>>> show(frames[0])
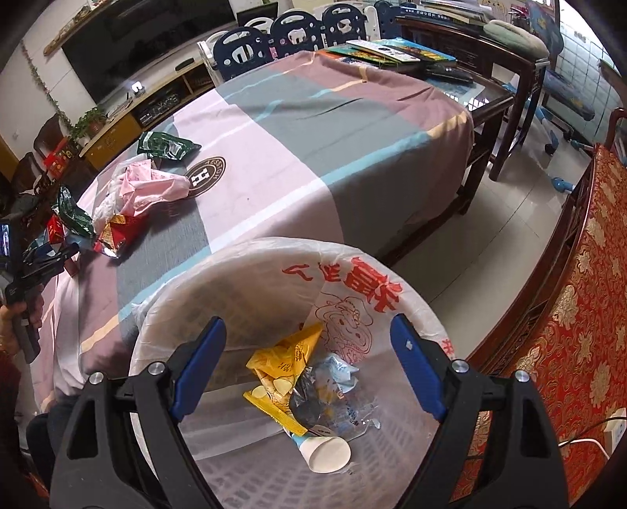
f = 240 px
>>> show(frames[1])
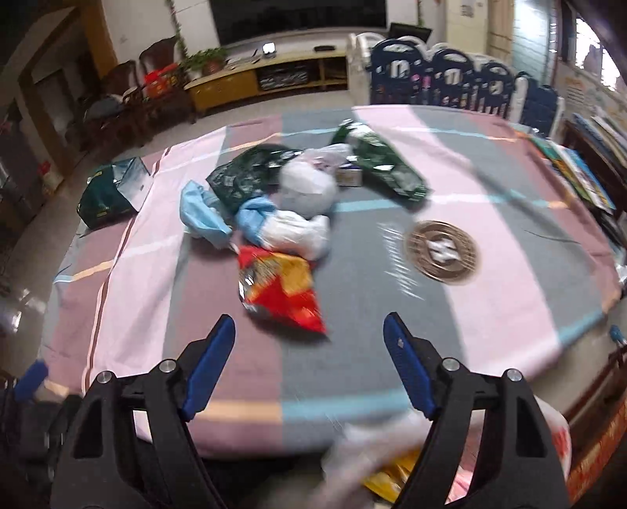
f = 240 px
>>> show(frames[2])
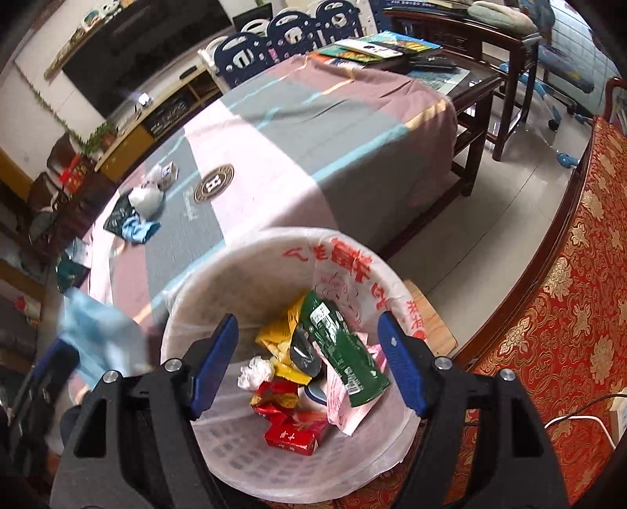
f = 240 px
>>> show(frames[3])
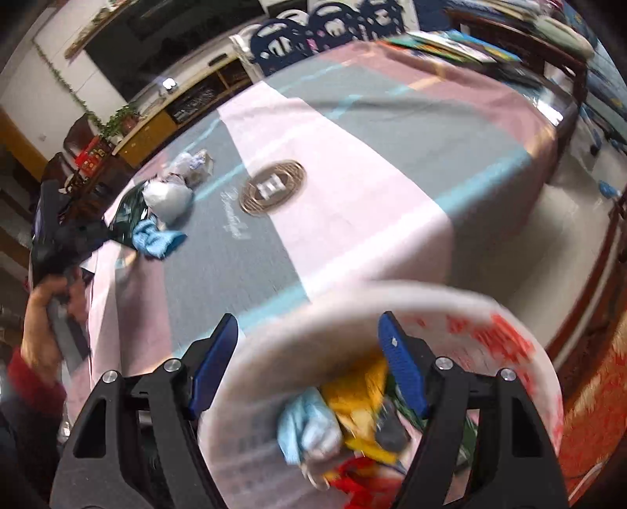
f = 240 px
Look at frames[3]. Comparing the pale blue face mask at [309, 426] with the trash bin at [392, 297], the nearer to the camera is the trash bin.
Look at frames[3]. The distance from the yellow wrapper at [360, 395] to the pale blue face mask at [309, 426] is 2.5 inches.
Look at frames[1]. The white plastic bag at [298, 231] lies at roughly 8.0 inches from the camera.
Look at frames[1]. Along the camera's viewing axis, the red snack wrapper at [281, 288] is 7.2 inches out.
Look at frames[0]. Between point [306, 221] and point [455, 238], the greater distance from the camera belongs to point [455, 238].
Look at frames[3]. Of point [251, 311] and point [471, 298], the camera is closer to point [471, 298].
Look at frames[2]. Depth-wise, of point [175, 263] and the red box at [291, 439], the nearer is the red box at [291, 439].
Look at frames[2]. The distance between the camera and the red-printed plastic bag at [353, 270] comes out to 8.9 inches.
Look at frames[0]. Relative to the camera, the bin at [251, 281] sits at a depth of 8.7 inches.
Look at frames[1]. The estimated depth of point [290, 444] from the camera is 5.5 inches.
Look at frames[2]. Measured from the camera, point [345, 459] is 6.6 inches away.
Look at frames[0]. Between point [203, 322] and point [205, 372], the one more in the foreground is point [205, 372].
